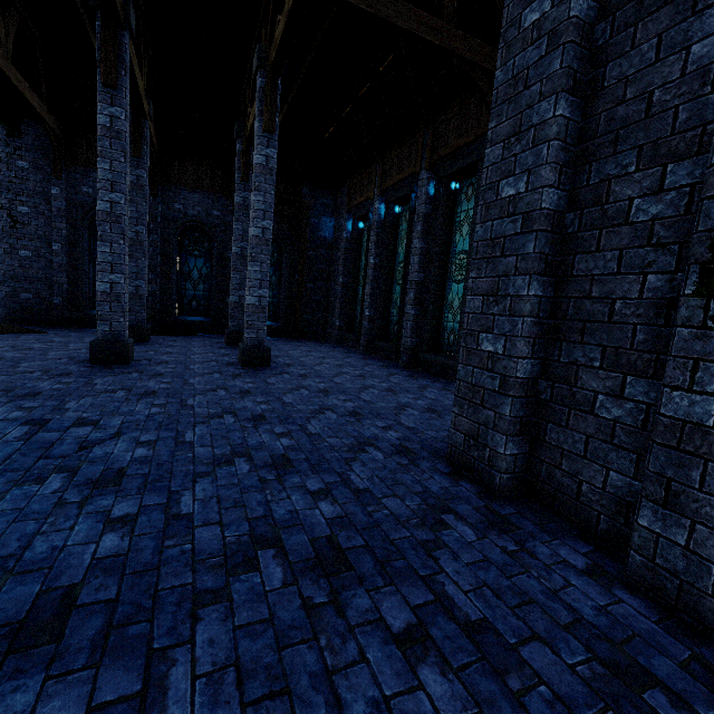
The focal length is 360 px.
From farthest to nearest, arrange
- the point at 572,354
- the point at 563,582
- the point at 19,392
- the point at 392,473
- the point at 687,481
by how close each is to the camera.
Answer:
the point at 19,392, the point at 392,473, the point at 572,354, the point at 563,582, the point at 687,481

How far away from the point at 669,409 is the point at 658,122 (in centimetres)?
205

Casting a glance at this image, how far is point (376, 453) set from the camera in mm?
4191

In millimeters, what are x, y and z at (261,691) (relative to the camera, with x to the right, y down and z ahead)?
(-408, 1428, 1525)

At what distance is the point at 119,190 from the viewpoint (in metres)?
7.34

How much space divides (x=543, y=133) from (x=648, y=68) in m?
0.72

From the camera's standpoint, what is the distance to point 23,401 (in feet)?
16.1

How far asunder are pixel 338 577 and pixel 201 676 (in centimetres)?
86

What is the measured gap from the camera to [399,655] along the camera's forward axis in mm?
1741

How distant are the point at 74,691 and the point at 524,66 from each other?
517cm

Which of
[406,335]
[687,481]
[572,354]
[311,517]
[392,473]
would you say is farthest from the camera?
[406,335]

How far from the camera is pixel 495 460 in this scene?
346 centimetres

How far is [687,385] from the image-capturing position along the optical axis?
213 cm

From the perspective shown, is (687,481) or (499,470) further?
(499,470)

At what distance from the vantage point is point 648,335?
257 centimetres

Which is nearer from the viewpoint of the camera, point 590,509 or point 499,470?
point 590,509

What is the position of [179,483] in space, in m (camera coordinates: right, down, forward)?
(-1.56, 1.11, 3.13)

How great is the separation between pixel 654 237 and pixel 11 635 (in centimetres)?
441

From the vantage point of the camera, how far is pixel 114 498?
283 cm

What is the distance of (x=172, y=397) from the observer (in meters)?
5.68

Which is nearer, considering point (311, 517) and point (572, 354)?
point (311, 517)

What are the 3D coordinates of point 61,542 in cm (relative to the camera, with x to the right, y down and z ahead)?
(-189, 119, 229)

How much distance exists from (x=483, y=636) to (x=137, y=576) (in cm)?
197
